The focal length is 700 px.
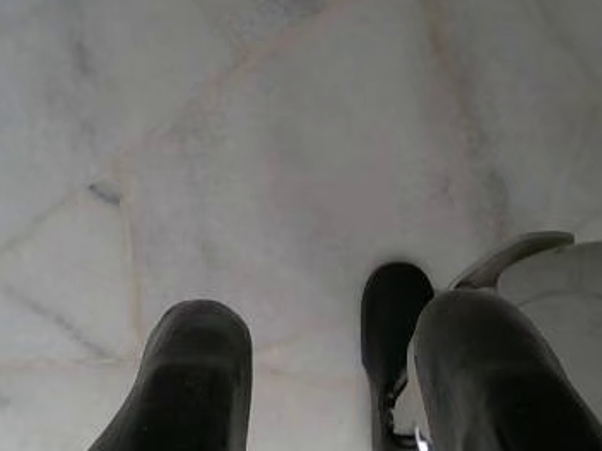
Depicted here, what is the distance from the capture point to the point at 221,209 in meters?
0.636

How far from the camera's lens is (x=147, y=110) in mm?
640

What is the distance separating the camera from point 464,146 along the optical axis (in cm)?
63.9

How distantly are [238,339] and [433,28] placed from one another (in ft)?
1.967

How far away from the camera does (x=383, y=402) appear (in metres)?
0.618

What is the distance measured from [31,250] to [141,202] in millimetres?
112

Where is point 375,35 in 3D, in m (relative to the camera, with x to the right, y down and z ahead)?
(0.067, -0.171, 0.642)

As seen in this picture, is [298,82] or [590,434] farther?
[298,82]

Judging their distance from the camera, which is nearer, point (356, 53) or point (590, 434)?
point (590, 434)

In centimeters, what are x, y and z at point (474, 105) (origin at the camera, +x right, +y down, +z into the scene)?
(15.7, -10.8, 64.0)

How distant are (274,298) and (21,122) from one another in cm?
28.4

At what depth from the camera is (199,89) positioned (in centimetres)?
64.0

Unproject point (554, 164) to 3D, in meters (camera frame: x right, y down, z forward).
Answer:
(0.231, -0.054, 0.639)

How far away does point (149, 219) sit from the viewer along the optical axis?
63.6 cm

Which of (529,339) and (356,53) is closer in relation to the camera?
(529,339)

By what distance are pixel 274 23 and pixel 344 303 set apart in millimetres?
262

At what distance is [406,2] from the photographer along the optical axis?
2.113ft

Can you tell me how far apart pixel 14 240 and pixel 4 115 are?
0.378 ft

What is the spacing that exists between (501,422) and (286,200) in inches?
22.43

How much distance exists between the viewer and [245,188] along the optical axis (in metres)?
0.636

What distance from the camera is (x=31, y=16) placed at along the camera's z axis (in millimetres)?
645
